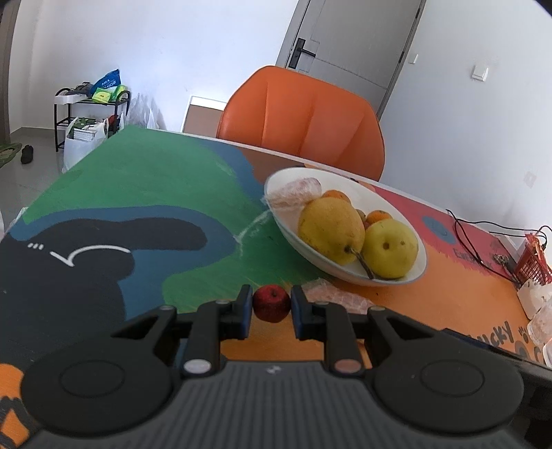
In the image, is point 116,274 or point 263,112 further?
point 263,112

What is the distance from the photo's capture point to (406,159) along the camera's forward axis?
1.382 m

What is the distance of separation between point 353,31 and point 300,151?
139.5 cm

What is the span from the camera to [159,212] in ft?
0.793

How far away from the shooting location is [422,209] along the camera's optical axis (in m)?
0.503

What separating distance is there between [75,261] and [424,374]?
0.228 meters

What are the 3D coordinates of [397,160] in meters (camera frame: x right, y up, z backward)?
(0.807, 0.455, -1.477)

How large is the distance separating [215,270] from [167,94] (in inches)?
71.25

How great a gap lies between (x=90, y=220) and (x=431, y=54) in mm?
1910

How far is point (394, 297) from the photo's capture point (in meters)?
0.246

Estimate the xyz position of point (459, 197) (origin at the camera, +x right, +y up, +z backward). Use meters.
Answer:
(0.864, 0.152, -0.951)

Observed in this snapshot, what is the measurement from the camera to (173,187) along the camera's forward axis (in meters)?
0.284

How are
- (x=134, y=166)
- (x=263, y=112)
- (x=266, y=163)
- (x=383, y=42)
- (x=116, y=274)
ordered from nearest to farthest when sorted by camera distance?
1. (x=116, y=274)
2. (x=134, y=166)
3. (x=266, y=163)
4. (x=263, y=112)
5. (x=383, y=42)

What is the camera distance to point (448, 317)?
0.802ft

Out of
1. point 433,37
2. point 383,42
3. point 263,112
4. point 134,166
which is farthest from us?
point 383,42

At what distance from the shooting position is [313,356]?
170 mm

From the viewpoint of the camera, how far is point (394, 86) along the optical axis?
61.51 inches

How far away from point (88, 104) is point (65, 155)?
1.382ft

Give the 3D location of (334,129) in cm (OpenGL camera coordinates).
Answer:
(17.9, 29.3, -68.9)

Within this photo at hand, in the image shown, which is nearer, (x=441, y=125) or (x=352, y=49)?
(x=441, y=125)

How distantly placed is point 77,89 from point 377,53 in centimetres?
219.7

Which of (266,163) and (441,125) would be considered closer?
(266,163)

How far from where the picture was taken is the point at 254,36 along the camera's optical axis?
134.8cm
